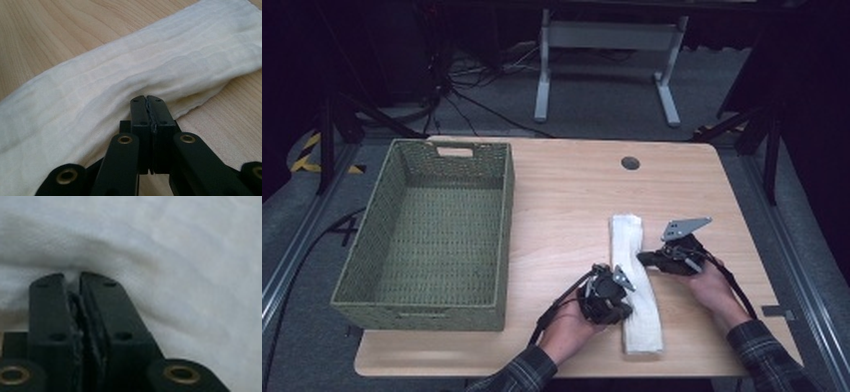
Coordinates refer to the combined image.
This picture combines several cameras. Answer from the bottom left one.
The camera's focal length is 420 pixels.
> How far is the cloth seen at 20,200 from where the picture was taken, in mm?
91 millimetres or so.
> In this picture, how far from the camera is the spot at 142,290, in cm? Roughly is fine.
I'd estimate 10 centimetres.
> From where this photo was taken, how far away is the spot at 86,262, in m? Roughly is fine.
Roughly 0.10 metres from the viewpoint.
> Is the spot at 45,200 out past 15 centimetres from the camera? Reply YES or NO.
NO.
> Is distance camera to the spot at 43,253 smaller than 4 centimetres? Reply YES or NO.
NO.
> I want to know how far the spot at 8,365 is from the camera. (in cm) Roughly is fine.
Roughly 7 centimetres from the viewpoint.
